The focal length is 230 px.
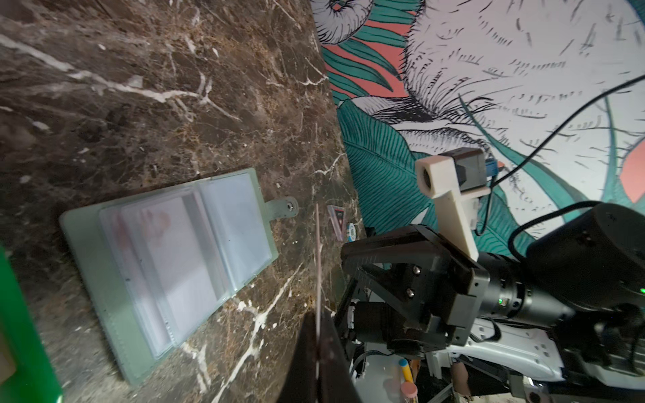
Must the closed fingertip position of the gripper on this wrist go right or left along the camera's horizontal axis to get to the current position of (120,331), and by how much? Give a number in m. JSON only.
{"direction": "left", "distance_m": 0.115}

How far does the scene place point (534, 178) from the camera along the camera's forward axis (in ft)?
1.648

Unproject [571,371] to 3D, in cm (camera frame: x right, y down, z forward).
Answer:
(24.1, 15.6, 21.3)

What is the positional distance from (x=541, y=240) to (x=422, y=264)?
4.06 inches

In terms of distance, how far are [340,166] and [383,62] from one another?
27.9cm

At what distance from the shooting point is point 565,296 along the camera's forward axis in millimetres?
171

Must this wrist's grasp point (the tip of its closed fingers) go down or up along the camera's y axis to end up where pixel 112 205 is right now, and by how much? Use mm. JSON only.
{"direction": "up", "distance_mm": 44}

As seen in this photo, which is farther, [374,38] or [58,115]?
[374,38]

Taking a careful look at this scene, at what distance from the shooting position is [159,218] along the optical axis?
16.0 cm

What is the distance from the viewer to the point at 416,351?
340 millimetres

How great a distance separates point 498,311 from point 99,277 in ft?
0.991

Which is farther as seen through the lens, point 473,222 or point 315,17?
point 315,17

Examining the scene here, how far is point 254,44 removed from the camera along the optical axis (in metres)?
0.312

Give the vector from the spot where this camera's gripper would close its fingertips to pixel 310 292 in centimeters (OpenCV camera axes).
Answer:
(-0.6, 8.4, 23.9)

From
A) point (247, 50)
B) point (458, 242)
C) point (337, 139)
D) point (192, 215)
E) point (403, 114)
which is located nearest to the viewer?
point (192, 215)

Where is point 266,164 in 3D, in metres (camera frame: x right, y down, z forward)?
(-0.063, -0.036, 0.294)

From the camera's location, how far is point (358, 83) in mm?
606

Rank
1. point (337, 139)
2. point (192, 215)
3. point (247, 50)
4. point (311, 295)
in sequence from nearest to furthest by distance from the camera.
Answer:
point (192, 215), point (247, 50), point (311, 295), point (337, 139)

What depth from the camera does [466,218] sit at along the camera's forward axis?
0.205 m

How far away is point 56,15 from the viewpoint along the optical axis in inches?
5.42

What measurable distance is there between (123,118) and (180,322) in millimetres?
141

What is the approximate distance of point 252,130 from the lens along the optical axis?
0.280 meters

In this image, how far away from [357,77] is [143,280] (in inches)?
24.18

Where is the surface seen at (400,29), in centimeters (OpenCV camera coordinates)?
(20.2, -36.9, 53.9)

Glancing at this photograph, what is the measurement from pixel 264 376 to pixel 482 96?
2.077ft

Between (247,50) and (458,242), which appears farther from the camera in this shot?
(247,50)

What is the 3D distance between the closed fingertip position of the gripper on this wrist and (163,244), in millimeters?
127
